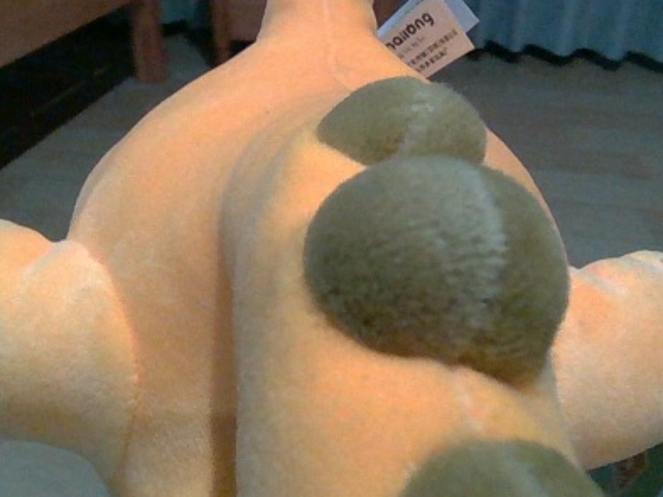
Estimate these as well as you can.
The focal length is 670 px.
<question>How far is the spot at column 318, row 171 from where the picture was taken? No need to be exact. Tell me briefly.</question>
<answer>Roughly 75 millimetres.</answer>
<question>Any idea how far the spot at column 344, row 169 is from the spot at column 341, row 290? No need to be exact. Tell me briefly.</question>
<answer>Roughly 18 millimetres in a straight line.</answer>
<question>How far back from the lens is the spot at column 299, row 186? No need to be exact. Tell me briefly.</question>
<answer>75 millimetres.</answer>
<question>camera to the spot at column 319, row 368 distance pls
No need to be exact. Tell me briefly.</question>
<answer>Around 62 millimetres.</answer>
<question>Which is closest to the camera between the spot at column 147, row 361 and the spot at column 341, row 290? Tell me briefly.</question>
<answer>The spot at column 341, row 290 is nearer the lens.</answer>
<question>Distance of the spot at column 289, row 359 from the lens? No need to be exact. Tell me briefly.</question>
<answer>Estimated at 65 millimetres.</answer>
